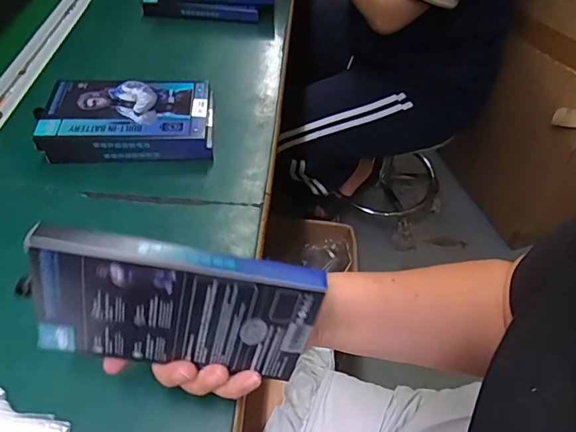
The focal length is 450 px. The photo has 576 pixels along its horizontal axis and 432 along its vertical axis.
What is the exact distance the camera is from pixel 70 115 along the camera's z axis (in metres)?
0.458

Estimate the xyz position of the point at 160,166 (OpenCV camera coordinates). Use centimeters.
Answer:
(-13.2, -5.1, 47.0)

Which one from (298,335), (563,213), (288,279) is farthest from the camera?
(563,213)

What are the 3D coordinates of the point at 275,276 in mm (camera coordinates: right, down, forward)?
(-7, 35, 259)

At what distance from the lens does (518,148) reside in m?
1.037

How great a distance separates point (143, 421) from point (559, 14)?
0.963m

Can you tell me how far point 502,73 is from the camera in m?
0.919

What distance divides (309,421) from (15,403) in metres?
0.248

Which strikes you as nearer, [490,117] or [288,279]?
[288,279]

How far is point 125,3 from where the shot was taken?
65.9cm

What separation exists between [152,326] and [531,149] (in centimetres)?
99.7

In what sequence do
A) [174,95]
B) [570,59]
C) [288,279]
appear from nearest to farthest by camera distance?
1. [288,279]
2. [174,95]
3. [570,59]

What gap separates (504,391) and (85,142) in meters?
0.409

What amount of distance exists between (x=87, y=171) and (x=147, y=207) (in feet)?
0.263

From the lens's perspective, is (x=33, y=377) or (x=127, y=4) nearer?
(x=33, y=377)

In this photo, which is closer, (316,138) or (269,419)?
(269,419)

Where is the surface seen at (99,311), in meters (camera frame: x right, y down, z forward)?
(-0.113, 0.057, 0.270)

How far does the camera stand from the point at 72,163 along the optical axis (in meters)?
0.460

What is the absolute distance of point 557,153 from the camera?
1.016 m

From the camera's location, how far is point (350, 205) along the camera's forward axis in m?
1.260

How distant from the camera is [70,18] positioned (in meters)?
0.672

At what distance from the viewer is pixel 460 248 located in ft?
4.218

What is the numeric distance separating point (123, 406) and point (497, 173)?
1046mm
